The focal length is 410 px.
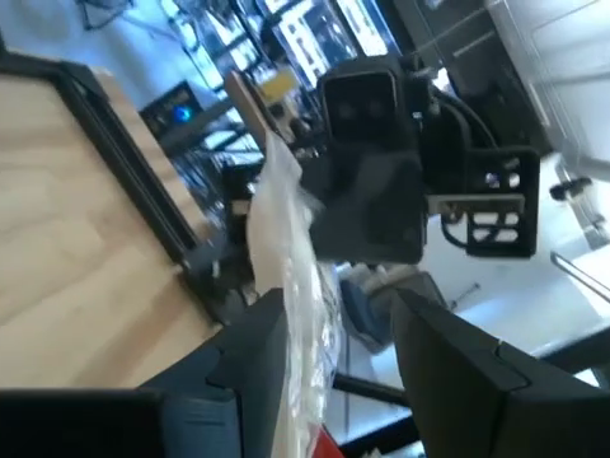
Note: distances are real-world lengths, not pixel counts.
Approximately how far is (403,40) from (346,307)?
2763 millimetres

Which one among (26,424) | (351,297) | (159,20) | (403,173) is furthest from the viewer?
(159,20)

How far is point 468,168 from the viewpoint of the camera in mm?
220

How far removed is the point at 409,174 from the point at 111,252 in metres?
0.411

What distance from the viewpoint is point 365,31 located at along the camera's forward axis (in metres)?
3.986

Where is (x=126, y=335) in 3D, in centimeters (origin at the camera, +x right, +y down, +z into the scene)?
(-19.5, 11.6, 44.8)

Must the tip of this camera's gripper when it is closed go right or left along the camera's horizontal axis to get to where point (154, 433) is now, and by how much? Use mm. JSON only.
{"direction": "left", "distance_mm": 24}

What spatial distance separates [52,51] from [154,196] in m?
2.078

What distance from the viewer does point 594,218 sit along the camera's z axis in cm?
412.4

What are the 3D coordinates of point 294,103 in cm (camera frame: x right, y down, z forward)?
(-5.2, -60.7, 200.5)

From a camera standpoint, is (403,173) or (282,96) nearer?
(403,173)

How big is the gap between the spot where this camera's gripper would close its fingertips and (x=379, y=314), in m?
3.444

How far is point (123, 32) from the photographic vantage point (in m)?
3.160

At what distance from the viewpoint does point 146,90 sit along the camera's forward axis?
2.983m

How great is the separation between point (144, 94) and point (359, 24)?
2.219 m

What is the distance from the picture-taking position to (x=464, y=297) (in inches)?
161.73

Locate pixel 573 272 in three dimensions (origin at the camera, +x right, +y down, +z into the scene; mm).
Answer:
(2594, 423, 3911)

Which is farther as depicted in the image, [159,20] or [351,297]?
[159,20]

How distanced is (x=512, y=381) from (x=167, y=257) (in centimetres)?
58.6

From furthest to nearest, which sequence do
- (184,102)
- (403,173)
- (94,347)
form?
(184,102), (94,347), (403,173)

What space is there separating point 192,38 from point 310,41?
1.159 m

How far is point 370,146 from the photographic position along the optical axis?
0.243 metres

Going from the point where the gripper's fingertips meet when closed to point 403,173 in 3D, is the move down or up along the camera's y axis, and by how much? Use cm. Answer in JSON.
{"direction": "up", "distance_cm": 4.8}

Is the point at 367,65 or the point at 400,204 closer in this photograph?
the point at 400,204

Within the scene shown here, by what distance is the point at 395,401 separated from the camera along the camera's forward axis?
2.070 ft

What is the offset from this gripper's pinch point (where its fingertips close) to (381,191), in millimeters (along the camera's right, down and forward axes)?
(27, -39, 97)

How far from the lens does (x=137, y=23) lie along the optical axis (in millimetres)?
3544
